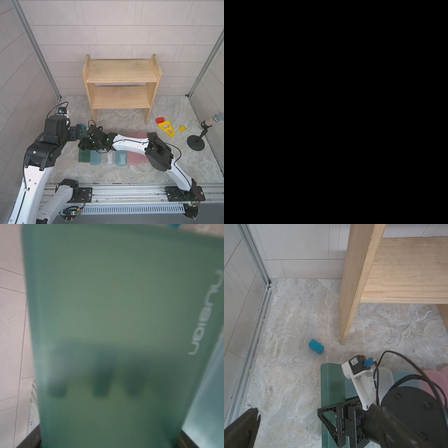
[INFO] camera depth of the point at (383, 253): 0.34 m
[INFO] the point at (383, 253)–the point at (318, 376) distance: 0.36 m
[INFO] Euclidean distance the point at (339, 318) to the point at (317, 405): 0.30 m
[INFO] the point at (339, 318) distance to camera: 0.50 m
